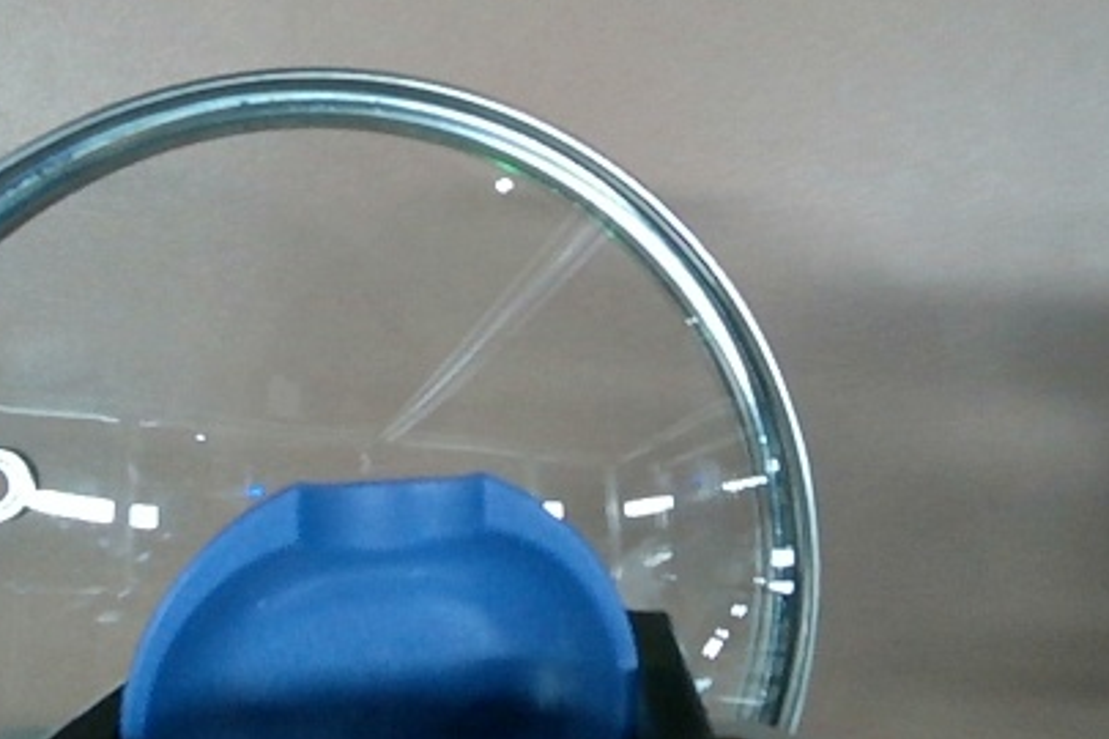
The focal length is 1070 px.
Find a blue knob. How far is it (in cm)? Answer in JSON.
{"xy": [379, 712], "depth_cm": 12.6}
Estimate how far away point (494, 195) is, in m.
0.32
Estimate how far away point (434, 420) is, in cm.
32.7
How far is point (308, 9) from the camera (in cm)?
32.3
